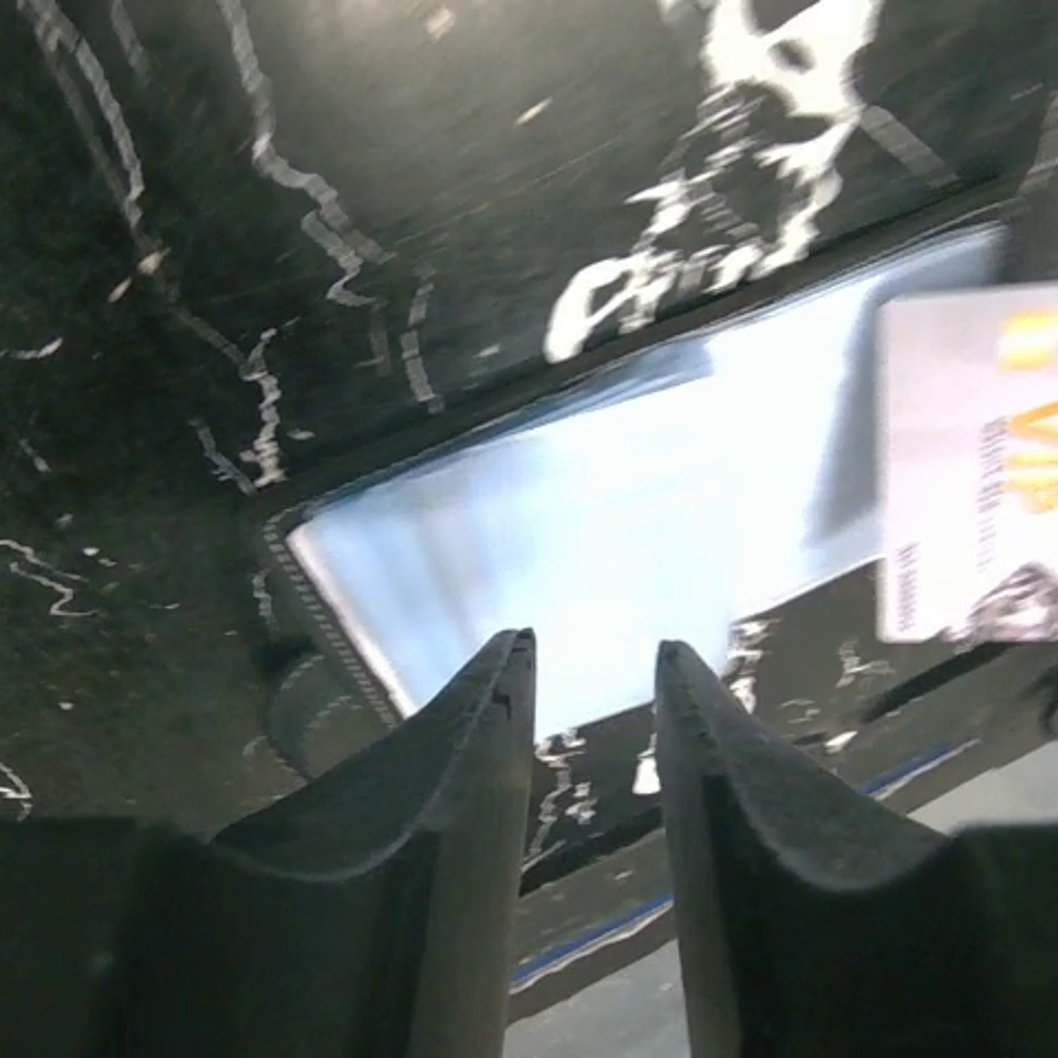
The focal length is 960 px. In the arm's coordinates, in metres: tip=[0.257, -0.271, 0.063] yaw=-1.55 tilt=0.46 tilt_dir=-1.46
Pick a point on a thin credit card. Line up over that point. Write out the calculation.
Thin credit card: pixel (1032, 373)
Going straight down, the gripper lands at: (497, 496)
Gap right in the image ≈ 0.094 m
Gap up in the image ≈ 0.015 m
Image right, in the arm's axes = (cos(yaw), sin(yaw)) = (cos(-1.55), sin(-1.55)) = (0.021, -1.000)
Image up, in the arm's axes = (-sin(yaw), cos(yaw)) = (1.000, 0.021)
Move = gap right * image right + gap up * image up = 0.094 * (0.021, -1.000) + 0.015 * (1.000, 0.021) = (0.017, -0.094) m
Target = tip + move = (0.257, -0.271) + (0.017, -0.094) = (0.274, -0.365) m
Length of the move = sqrt(0.017^2 + (-0.094)^2) = 0.096 m
Lined up before the move (within 0.02 m)? 0.096 >= 0.02, so no
